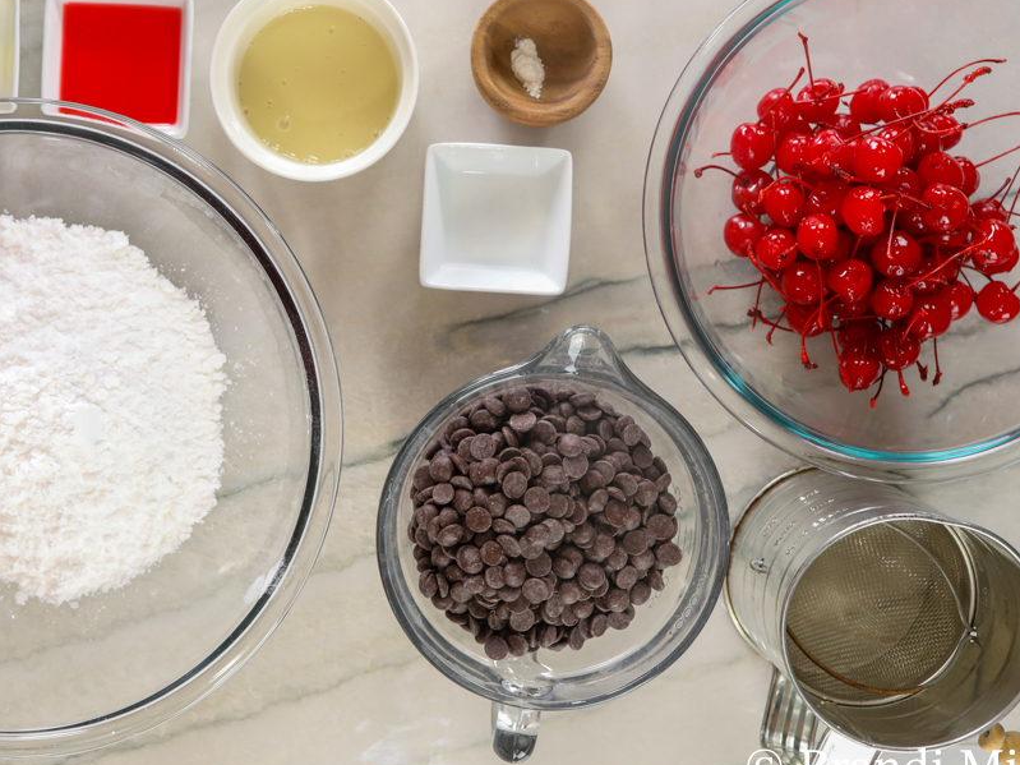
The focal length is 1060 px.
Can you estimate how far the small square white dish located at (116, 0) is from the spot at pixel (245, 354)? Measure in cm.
18.0 cm
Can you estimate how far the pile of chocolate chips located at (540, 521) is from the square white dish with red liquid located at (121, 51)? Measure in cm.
29.8 cm
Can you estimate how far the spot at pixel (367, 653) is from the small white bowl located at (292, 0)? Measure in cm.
32.8 cm
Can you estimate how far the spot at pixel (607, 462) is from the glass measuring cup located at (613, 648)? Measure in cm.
9.6 cm
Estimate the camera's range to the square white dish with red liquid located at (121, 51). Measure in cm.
51.4 cm
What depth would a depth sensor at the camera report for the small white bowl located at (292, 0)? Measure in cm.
51.6 cm
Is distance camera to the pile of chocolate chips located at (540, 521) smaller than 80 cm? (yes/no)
yes
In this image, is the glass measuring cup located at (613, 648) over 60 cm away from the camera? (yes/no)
no
